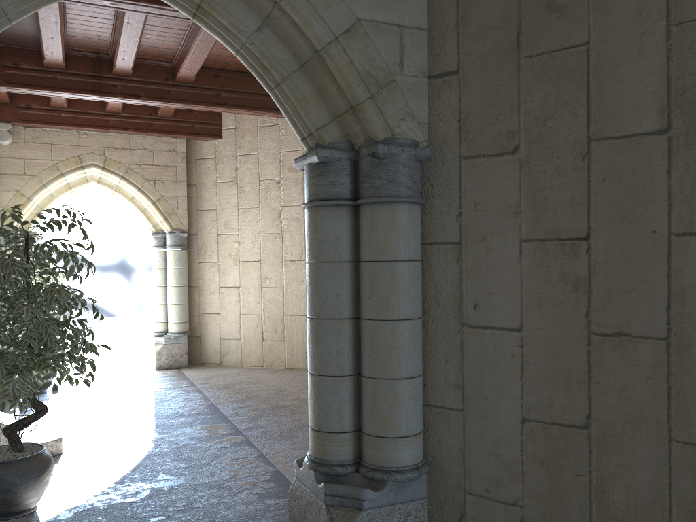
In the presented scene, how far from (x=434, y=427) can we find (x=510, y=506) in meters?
0.42

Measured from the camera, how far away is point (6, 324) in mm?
3281

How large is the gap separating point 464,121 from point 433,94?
0.19 meters

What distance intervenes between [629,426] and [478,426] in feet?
1.85

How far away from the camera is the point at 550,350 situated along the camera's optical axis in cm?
222

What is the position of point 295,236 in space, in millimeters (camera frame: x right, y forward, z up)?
(-649, 7424, 643)

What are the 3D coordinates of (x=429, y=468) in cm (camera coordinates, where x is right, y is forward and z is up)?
(34, 255, -76)

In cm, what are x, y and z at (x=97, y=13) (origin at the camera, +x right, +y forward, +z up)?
(-201, 484, 222)

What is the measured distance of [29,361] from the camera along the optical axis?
3018mm

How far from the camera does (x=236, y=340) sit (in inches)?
306

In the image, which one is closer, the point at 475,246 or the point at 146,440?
the point at 475,246

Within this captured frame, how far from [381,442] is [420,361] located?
0.36 metres

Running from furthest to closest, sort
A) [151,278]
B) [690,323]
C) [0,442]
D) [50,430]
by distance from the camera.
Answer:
[151,278] → [50,430] → [0,442] → [690,323]

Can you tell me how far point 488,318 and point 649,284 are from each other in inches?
23.3

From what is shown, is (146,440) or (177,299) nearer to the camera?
(146,440)

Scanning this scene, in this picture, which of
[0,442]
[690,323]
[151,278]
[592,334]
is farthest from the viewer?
[151,278]

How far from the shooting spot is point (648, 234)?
2005 millimetres

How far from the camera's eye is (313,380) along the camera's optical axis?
2495 mm

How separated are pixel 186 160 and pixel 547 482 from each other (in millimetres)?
6820

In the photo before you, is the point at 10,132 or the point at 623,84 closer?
the point at 623,84

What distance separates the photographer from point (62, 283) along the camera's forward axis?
6268 millimetres

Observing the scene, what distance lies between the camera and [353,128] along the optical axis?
7.80 feet

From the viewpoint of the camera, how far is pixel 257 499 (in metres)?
3.29
